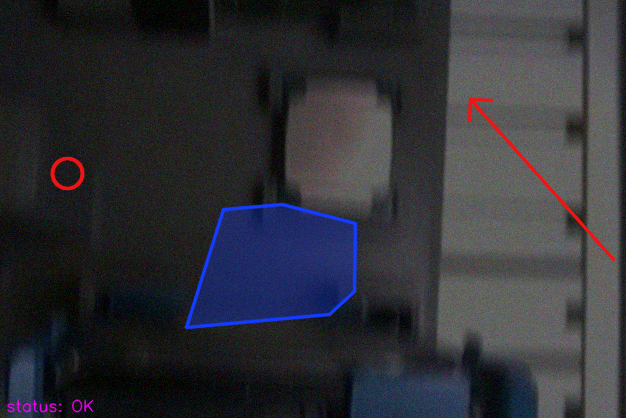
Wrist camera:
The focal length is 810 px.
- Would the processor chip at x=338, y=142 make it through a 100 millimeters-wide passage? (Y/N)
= Y
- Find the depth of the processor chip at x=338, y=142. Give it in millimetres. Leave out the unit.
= 319
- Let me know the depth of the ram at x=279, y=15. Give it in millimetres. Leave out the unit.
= 332
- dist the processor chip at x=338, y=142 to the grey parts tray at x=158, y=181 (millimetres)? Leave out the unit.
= 75
